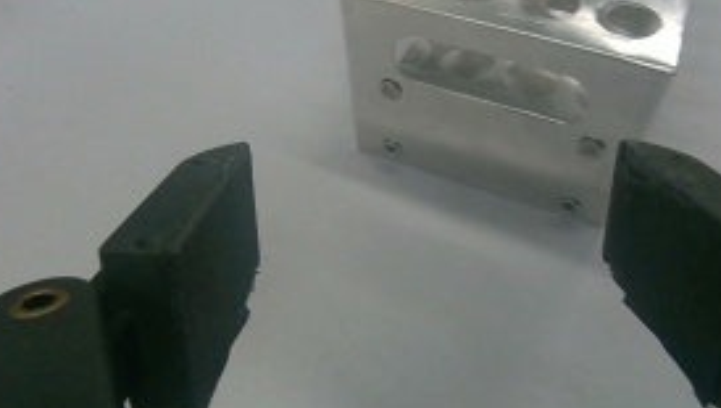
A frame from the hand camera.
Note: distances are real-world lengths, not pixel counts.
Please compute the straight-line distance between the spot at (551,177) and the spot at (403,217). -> around 5.5 cm
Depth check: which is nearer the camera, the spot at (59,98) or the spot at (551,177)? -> the spot at (551,177)
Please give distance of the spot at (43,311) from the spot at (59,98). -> around 23.6 cm
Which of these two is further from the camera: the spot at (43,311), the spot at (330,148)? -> the spot at (330,148)
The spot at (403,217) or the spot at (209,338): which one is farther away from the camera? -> the spot at (403,217)
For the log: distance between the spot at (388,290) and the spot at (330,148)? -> around 7.1 cm
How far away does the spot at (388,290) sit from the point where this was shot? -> around 19.6 cm
